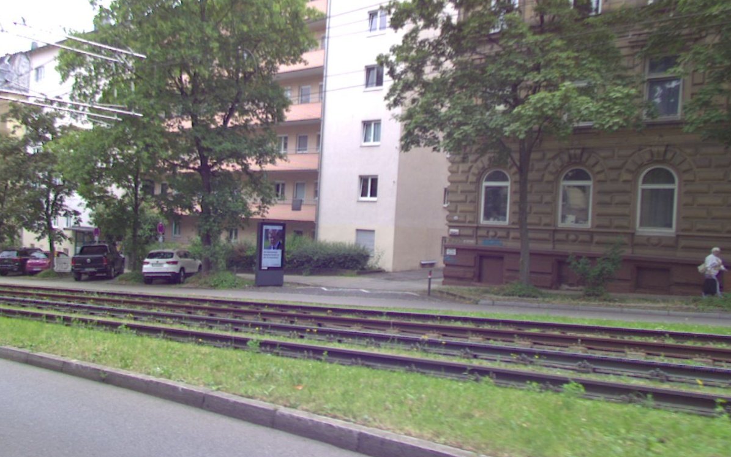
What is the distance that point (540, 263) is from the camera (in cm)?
2305

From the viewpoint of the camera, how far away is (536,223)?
23.2m

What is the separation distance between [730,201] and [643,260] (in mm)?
2984

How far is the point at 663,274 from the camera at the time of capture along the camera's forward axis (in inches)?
829

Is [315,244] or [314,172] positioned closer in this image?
[315,244]

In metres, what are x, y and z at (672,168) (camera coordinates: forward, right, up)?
(20.86, 9.95, 1.91)

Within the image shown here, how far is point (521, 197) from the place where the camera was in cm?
2360

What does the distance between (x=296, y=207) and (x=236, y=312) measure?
66.6 ft

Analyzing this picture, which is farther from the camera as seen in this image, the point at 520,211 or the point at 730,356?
the point at 520,211

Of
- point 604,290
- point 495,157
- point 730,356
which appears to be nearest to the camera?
point 730,356

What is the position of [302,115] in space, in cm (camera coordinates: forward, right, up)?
(3407, -358, 616)

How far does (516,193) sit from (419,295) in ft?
17.8

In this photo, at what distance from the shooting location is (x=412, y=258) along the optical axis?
3183 centimetres

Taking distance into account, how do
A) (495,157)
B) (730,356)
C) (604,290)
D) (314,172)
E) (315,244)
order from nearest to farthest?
(730,356), (604,290), (495,157), (315,244), (314,172)

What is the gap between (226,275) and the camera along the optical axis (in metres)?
25.8

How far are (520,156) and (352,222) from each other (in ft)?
44.5

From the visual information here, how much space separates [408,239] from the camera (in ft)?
103

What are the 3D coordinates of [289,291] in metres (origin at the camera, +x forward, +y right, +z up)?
(24.60, -3.09, -2.48)

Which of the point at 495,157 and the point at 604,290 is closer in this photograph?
the point at 604,290

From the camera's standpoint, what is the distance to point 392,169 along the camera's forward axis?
100ft

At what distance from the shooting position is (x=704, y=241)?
20153mm

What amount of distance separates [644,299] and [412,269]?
1363 cm

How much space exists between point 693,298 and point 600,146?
22.3 feet
